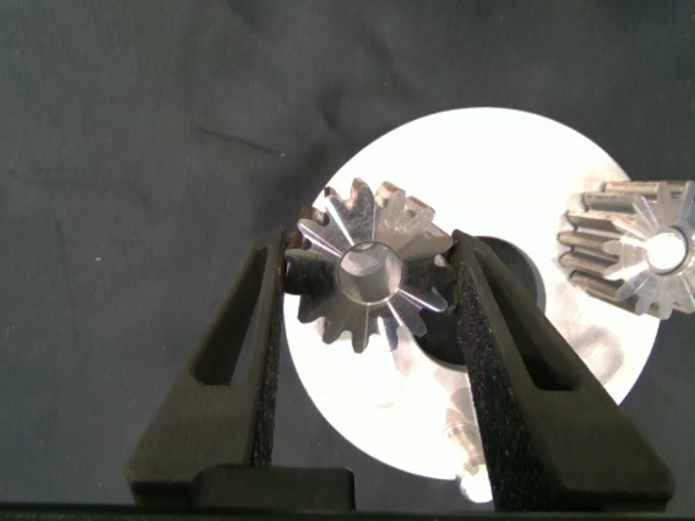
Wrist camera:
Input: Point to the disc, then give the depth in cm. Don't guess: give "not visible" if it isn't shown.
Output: (500, 159), 16 centimeters
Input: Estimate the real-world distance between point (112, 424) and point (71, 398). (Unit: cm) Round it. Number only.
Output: 2
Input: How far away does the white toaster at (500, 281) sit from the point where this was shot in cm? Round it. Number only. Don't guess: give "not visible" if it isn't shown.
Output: not visible
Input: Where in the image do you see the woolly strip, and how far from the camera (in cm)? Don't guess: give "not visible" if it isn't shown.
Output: not visible
